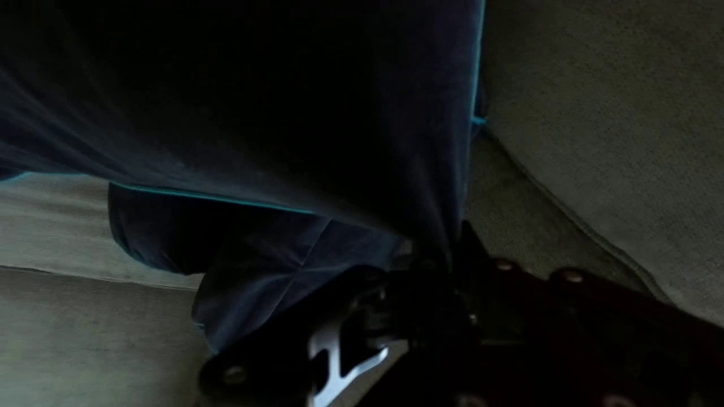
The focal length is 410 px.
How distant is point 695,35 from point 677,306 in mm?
200

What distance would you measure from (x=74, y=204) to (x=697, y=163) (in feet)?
2.386

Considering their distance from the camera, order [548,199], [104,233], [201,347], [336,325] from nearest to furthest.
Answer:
[336,325], [548,199], [104,233], [201,347]

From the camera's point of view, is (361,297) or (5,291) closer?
(361,297)

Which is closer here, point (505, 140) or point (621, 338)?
point (621, 338)

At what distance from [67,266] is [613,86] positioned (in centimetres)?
81.6

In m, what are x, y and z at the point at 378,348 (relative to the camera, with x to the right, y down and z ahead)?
(0.004, 0.043, 0.124)

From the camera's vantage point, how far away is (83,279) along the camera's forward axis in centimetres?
73.7

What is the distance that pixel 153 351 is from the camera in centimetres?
91.4

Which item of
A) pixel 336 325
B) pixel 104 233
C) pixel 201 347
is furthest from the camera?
pixel 201 347

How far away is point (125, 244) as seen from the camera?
519 millimetres

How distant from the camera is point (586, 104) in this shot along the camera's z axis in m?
0.325

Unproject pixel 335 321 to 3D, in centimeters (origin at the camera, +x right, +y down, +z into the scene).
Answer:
(-0.7, 2.8, 10.1)

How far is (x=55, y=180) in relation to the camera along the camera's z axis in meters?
0.572

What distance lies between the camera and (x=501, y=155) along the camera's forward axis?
1.368 feet

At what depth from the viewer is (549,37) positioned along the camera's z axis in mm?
331

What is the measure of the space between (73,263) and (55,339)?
0.758 ft

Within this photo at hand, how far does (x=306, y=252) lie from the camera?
1.292 ft

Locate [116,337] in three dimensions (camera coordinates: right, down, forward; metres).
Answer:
(-0.511, 0.273, 0.854)

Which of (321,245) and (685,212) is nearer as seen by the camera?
(685,212)

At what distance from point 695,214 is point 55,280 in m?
0.891

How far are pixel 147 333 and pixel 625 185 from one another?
902 millimetres

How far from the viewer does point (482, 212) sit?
407mm
